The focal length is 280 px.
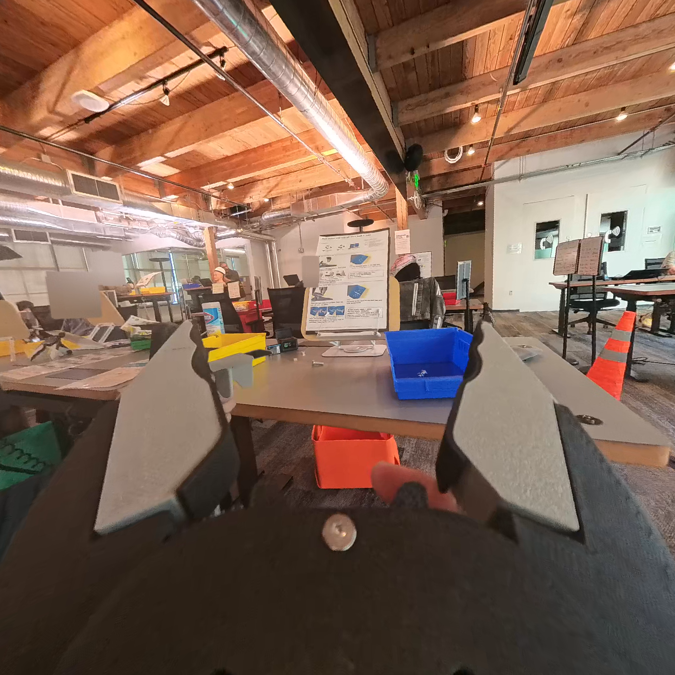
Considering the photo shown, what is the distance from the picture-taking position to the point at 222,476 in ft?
0.227

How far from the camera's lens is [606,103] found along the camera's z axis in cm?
405.9

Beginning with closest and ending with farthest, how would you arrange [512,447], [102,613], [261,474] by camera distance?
[102,613] < [512,447] < [261,474]

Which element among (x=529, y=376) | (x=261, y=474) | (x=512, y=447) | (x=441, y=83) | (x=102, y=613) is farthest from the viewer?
(x=441, y=83)

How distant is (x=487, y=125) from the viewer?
14.847ft

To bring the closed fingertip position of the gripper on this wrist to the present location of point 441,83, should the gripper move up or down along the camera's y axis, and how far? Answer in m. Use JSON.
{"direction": "up", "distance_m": 3.320}

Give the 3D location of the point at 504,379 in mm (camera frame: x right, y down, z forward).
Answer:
(53, 13, 90)

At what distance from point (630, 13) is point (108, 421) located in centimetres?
539.3

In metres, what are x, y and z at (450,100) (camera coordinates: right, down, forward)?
(1.513, -3.169, 3.791)

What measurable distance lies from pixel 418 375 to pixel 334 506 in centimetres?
91.4

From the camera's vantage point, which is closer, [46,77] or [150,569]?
[150,569]

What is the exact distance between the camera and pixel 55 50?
2.750 metres

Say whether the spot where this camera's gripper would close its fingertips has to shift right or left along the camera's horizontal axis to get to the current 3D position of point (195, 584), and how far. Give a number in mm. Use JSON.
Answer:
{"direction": "left", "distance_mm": 21}

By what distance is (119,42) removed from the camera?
2.522 m

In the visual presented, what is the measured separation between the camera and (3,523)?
34.0cm

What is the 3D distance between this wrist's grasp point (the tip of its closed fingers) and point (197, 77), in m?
4.560

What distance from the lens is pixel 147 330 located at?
1373 mm

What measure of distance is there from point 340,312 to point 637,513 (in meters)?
0.939

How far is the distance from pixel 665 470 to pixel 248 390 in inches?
77.78

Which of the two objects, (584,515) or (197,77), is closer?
(584,515)

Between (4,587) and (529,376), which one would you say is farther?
(529,376)

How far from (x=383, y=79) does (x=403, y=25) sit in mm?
820

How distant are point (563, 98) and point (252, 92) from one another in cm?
451.9

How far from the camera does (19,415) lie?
1.863m

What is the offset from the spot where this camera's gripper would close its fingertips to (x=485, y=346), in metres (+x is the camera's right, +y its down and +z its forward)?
(0.056, 0.017, -0.047)

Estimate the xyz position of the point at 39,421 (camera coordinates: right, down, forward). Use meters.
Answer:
(-2.116, 0.598, 2.011)

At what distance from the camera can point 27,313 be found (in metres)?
2.540
